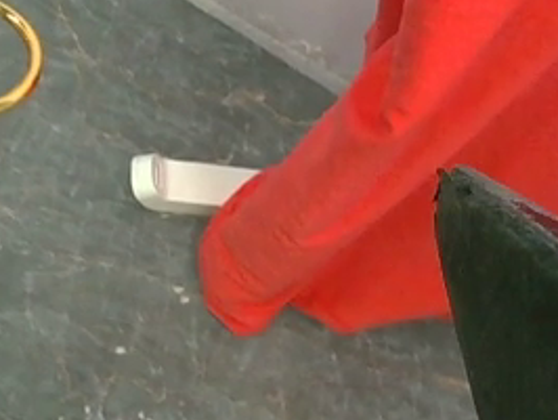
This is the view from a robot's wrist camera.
camera to the surface at <514, 43> distance pls
=> From the viewpoint of this photo, the surface at <514, 43> is 30.1 centimeters away.
Estimate the true distance between the surface at <514, 43> and the surface at <225, 32>.
=> Between the surface at <514, 43> and the surface at <225, 32>, the distance is 34.7 centimeters.
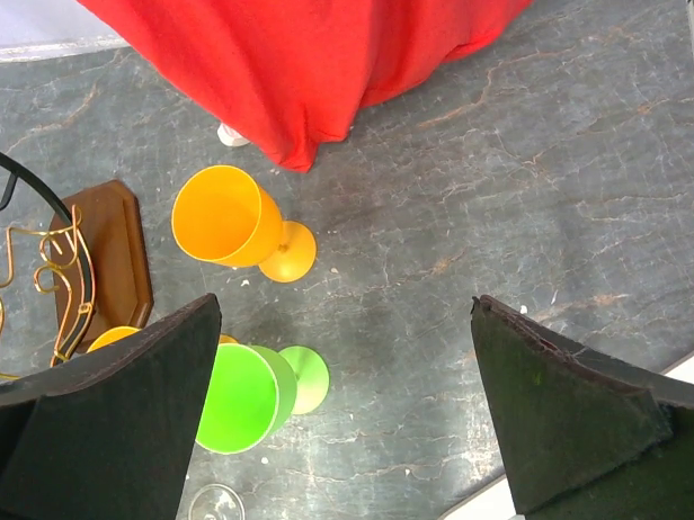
camera to the surface at <505, 148> distance pls
=> From the viewpoint of this photo, the surface at <505, 148> is 48.9 centimeters away.
Estimate the true distance between the surface at <151, 472> and the surface at <442, 88>.
=> Between the surface at <151, 472> and the surface at <442, 88>, the distance is 51.3 centimeters.
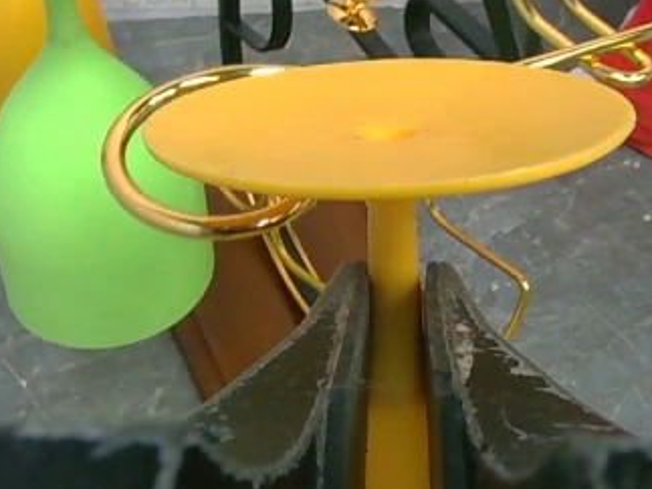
camera to the surface at <130, 93> distance pls
=> From the viewpoint of this photo, the surface at <130, 93> is 27.8 centimeters away.
Estimate the true distance between the surface at <23, 245> and the surface at <392, 73>.
=> Between the surface at <23, 245> and the surface at <392, 73>, the distance is 19.0 centimeters.
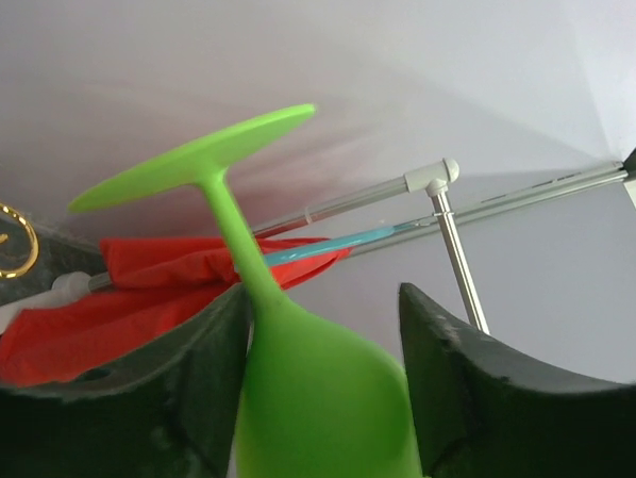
camera to the surface at <354, 122> distance pls
=> From the viewpoint of this photo, the surface at <354, 122> is 51.0 centimeters away.
Estimate the true distance between the surface at <345, 409> and the surface at <354, 122>.
=> Between the surface at <345, 409> and the surface at <354, 122>, the distance is 44.3 centimeters.
